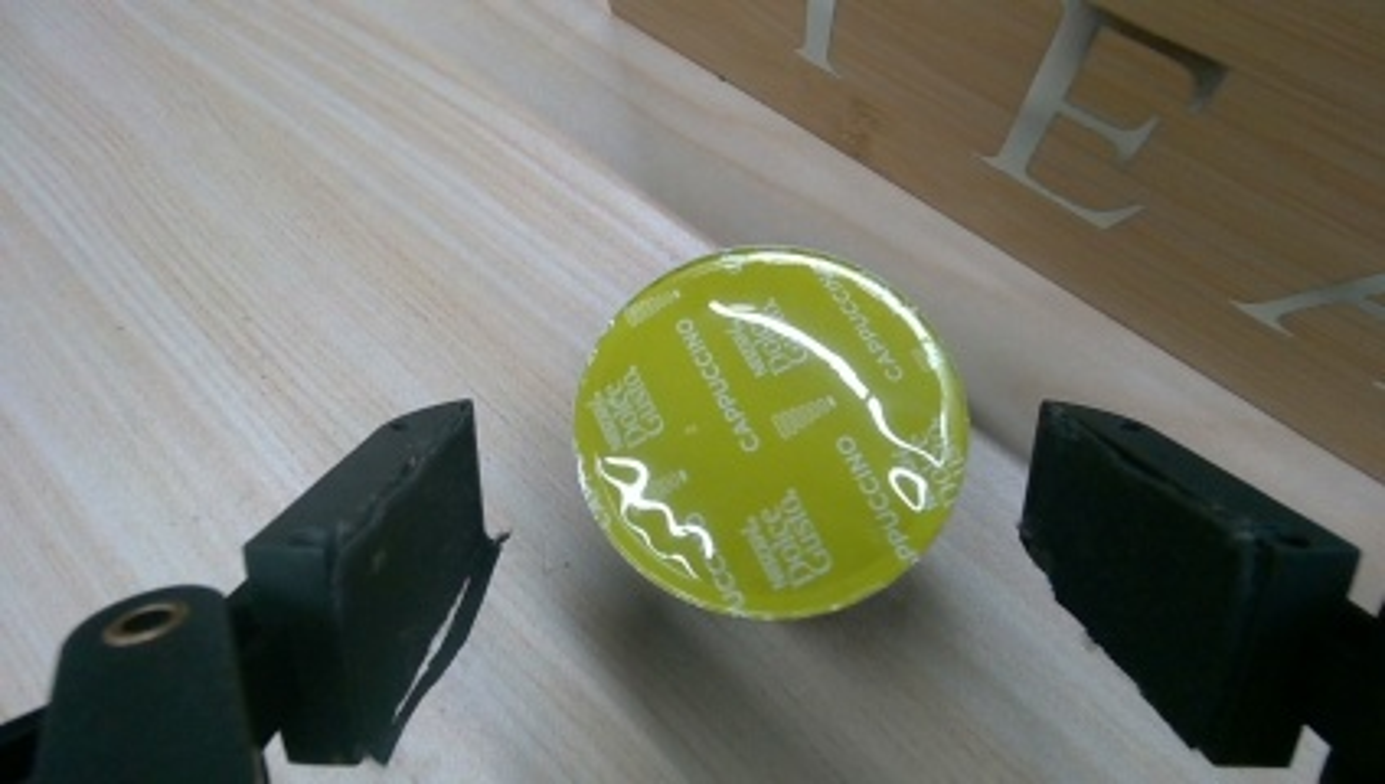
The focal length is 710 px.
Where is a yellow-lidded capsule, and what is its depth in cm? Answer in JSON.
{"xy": [772, 429], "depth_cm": 9.3}
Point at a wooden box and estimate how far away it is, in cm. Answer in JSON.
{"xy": [1046, 129], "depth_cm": 11.6}
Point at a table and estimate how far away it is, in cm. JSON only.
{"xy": [246, 246], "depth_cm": 16.1}
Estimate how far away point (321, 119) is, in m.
0.17
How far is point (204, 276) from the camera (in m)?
0.16
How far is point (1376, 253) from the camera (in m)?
0.10
